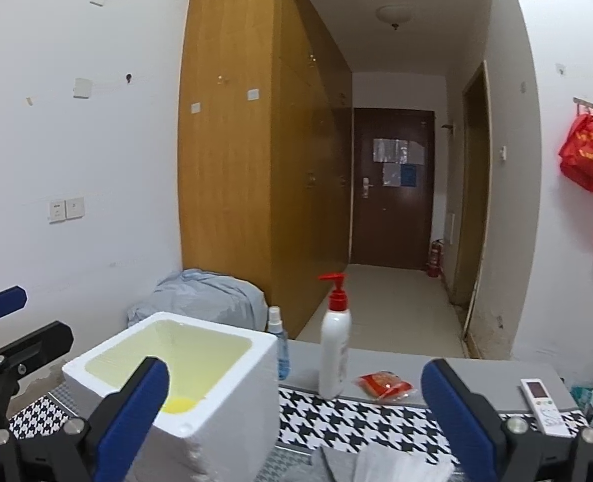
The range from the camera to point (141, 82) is 129 centimeters.
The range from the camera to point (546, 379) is 41 centimeters.
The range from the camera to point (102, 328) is 119 centimeters.
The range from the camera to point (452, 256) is 292 centimeters.
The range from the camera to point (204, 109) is 155 centimeters.
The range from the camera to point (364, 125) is 370 centimeters.
